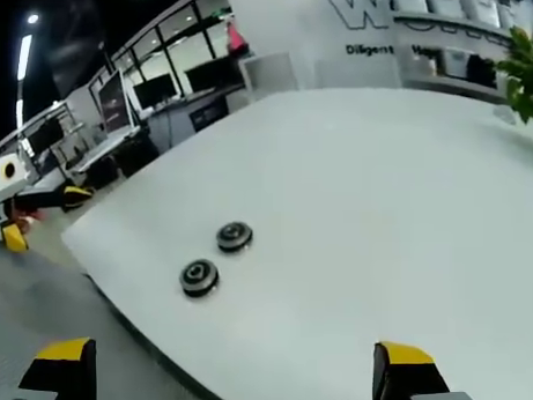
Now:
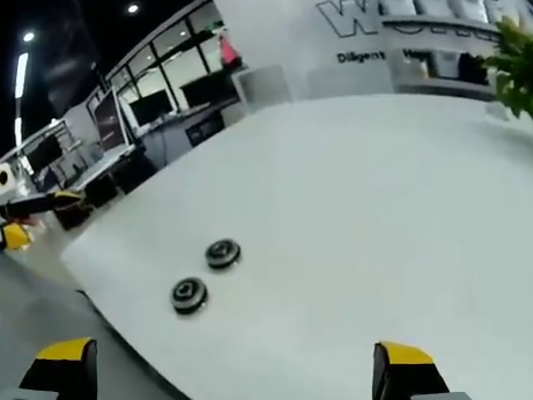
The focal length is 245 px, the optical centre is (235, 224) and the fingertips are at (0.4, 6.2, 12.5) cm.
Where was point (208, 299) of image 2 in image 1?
[219, 282]
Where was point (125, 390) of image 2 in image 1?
[128, 374]
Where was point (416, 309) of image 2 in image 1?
[421, 306]
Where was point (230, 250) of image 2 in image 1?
[242, 233]
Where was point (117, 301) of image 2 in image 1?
[122, 285]
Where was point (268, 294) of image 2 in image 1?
[281, 279]
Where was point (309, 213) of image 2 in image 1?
[319, 200]
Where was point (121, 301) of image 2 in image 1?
[127, 285]
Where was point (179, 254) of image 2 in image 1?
[187, 238]
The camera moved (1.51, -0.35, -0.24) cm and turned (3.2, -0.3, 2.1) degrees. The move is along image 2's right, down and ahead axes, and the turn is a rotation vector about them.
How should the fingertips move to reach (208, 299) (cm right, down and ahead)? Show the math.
Match in image 1: (219, 282)
Lens distortion: too large to triangulate
Depth by eye ≈ 26.0 cm
Right of the camera ≈ -2.9 cm
Down from the camera ≈ 8.2 cm
Offset = (right, down, depth) - fingertips = (-2.9, 8.2, 26.0) - (0.4, 6.2, 12.5) = (-3.3, 2.0, 13.5) cm
Between the fingers? no
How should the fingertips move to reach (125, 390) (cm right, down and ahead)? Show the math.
Match in image 1: (128, 374)
Lens distortion: too large to triangulate
Depth by eye ≈ 18.4 cm
Right of the camera ≈ -10.9 cm
Down from the camera ≈ 16.4 cm
Offset = (right, down, depth) - fingertips = (-10.9, 16.4, 18.4) - (0.4, 6.2, 12.5) = (-11.3, 10.2, 5.9) cm
Between the fingers? no
